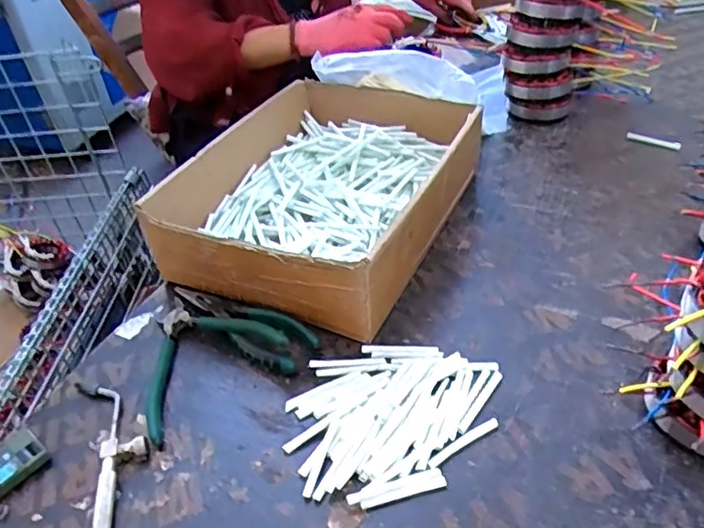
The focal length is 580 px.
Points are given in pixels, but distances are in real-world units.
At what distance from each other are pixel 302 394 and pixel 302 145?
1.145 feet

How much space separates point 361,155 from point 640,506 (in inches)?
17.60

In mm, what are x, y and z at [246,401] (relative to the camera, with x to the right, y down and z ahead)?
(-84, 110, 460)

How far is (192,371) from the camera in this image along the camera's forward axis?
0.486 m

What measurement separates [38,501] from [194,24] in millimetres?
740

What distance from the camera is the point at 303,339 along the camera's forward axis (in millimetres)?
493

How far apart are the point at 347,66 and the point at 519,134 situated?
9.71 inches

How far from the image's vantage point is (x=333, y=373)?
0.470 m

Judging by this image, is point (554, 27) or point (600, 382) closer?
point (600, 382)

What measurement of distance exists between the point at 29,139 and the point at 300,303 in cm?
92.9

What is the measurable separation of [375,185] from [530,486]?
364 millimetres

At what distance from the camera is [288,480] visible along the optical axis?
1.328 ft

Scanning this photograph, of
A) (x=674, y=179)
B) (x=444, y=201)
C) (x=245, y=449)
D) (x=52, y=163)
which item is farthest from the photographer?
(x=52, y=163)

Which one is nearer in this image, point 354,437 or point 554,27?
point 354,437

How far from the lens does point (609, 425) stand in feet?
1.367

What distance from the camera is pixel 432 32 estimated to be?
1070 mm

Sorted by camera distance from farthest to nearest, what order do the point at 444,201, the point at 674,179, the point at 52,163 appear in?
the point at 52,163, the point at 674,179, the point at 444,201

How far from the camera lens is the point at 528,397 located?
44.1 cm

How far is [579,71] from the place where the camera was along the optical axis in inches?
32.42

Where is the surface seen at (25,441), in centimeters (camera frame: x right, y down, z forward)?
(-25.1, 13.6, 44.3)

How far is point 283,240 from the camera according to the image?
1.914 feet

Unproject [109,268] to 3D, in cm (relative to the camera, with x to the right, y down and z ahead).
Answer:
(-43.6, 0.7, 103.7)

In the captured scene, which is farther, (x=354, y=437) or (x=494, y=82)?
(x=494, y=82)
